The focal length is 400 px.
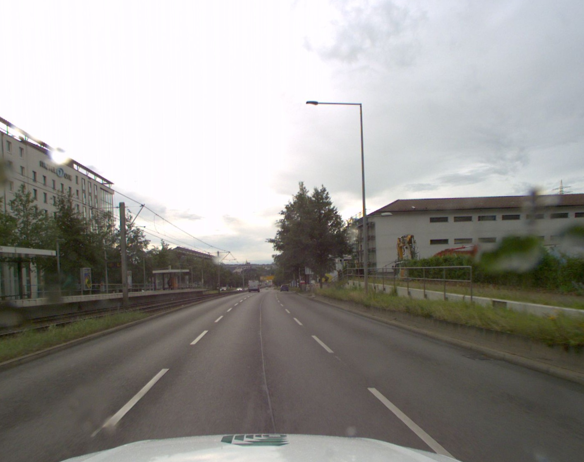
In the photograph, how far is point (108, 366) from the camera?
722 centimetres

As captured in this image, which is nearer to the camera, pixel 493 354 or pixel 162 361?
pixel 162 361

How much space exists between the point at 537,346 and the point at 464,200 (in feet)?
212

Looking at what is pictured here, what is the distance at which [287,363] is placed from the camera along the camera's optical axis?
766 cm

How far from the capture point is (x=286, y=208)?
70052 mm

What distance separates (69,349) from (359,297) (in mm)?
16616

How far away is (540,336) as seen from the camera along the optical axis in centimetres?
769

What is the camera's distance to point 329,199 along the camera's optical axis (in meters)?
46.6

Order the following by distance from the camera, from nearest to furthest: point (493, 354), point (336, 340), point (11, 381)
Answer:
point (11, 381)
point (493, 354)
point (336, 340)

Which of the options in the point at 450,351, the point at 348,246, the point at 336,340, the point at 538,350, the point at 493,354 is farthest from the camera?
the point at 348,246

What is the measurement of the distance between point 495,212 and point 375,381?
214 ft

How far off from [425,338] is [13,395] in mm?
10094

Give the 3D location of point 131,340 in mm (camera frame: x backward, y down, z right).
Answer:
(-10778, 3083, -4623)

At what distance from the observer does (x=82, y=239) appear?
163ft

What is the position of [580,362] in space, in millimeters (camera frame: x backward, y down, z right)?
(-7019, 2196, 4736)

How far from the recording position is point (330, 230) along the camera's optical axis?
4275 centimetres

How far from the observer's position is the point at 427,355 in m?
9.20

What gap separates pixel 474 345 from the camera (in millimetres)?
9399

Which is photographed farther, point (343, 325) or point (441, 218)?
point (441, 218)

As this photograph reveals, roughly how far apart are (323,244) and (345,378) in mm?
35901

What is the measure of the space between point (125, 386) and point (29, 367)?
2883mm

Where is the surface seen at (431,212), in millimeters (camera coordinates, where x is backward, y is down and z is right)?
(-63317, -2449, 20356)
